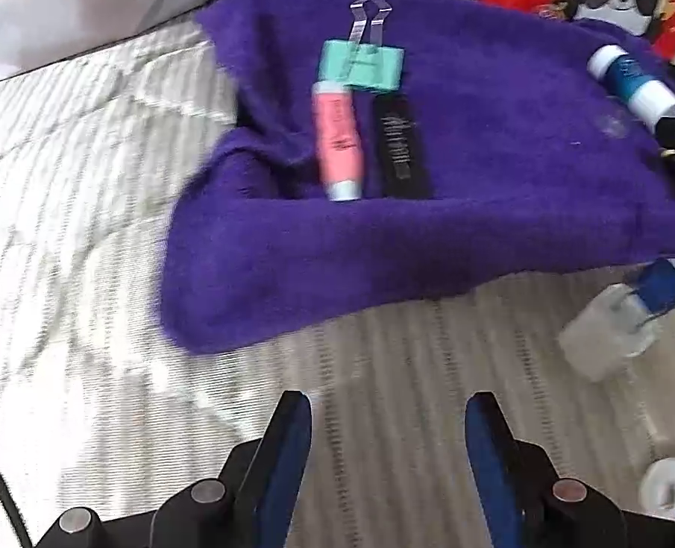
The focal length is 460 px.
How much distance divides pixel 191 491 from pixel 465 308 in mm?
130

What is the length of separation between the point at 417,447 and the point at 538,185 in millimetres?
150

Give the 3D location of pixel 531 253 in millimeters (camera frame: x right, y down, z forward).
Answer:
(78, -9, 175)

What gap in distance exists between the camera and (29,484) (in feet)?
0.392

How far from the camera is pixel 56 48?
0.242 meters

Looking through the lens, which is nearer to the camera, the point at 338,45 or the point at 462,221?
the point at 462,221

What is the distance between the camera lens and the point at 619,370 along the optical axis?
0.545 feet

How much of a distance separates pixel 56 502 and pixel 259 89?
0.594 ft

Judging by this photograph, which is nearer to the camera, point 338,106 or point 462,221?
point 462,221

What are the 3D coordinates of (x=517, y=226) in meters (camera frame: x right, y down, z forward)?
(0.066, -0.018, 0.161)

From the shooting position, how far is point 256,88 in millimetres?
188

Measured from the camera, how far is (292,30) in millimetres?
258

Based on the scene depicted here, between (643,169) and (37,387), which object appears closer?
(37,387)

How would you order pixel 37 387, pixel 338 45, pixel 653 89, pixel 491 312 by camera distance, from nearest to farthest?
pixel 37 387 → pixel 491 312 → pixel 338 45 → pixel 653 89

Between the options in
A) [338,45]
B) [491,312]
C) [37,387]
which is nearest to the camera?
[37,387]

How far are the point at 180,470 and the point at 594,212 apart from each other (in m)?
0.181

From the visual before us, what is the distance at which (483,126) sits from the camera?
241mm

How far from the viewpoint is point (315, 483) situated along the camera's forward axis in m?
0.135

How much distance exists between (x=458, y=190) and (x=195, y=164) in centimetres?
12.5

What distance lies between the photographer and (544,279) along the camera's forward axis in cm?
18.9

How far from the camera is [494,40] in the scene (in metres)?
0.291

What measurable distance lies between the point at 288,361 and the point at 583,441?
0.115 m

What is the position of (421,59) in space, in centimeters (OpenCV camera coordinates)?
(5.2, -14.2, 27.5)
